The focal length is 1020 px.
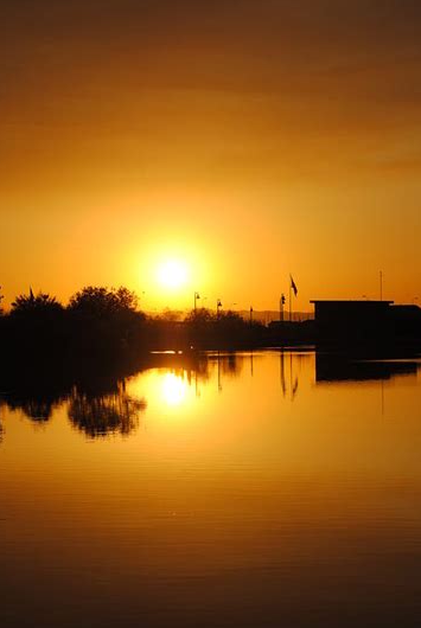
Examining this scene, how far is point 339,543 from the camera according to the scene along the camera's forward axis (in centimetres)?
1797

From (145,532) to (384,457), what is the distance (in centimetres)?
1154

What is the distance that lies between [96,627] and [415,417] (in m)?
28.6

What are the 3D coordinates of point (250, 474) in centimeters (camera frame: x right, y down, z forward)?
(101, 405, 2557)

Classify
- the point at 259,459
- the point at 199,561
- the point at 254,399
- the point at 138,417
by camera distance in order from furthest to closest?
1. the point at 254,399
2. the point at 138,417
3. the point at 259,459
4. the point at 199,561

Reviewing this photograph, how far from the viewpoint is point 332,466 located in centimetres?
2702

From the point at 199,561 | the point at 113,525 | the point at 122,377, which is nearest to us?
the point at 199,561

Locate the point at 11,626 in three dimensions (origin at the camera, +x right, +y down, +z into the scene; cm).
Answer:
(-263, 412, 1329)

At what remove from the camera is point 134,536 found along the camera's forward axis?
61.2 ft

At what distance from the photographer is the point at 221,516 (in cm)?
2032

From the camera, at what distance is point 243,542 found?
1802 centimetres

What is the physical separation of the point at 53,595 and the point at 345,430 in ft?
72.3

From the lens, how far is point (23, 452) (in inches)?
1194

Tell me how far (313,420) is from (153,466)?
45.0 ft

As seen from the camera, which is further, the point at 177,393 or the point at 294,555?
the point at 177,393

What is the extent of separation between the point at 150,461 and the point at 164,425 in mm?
9643

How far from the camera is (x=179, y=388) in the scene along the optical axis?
6028 cm

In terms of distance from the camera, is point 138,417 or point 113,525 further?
point 138,417

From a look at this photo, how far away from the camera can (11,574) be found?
52.4 feet

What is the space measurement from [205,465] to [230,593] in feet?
41.3

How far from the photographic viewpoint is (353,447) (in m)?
31.0

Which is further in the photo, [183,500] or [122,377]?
[122,377]

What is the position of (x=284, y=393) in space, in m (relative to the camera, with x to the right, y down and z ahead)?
(3.86, 4.22, 53.47)
